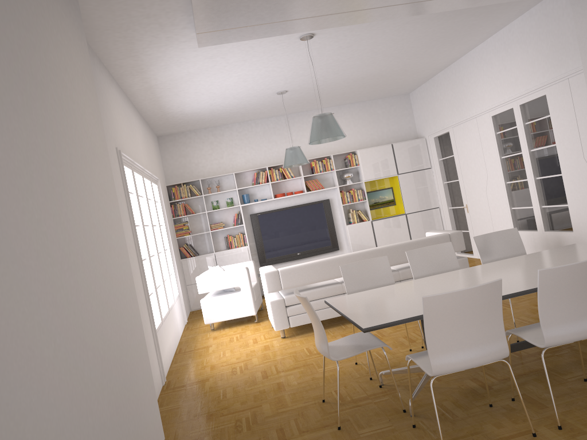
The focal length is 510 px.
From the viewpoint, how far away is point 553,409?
10.3 feet

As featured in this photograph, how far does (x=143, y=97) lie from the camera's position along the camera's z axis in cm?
717

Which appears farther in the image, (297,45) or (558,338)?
(297,45)

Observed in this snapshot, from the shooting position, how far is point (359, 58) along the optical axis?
7349 mm

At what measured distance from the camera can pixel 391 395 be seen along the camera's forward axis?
152 inches

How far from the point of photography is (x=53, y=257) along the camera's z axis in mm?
2221

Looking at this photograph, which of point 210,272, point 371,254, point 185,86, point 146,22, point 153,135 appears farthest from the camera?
point 153,135

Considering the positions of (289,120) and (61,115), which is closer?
(61,115)

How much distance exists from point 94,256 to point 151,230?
13.2 feet

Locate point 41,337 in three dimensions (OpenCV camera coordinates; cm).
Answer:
(-95, 48, 192)

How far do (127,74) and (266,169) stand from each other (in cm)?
449

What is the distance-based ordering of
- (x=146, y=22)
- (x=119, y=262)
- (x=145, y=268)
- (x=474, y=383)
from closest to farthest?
1. (x=119, y=262)
2. (x=474, y=383)
3. (x=146, y=22)
4. (x=145, y=268)

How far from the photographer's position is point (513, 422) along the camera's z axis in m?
3.09

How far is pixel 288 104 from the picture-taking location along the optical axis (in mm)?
9556

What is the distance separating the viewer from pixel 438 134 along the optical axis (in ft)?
32.5

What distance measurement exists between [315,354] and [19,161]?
3.92 m

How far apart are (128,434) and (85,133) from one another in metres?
1.85

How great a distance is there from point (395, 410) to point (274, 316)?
9.09 ft

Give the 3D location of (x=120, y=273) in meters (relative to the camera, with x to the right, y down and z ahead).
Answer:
(-1.19, 0.44, 3.47)

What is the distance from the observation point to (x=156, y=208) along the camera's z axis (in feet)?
25.3

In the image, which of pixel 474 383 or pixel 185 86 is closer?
pixel 474 383

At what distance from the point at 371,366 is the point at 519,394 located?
1.82 m

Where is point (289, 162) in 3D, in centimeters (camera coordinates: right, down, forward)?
(-6, -76, 829)
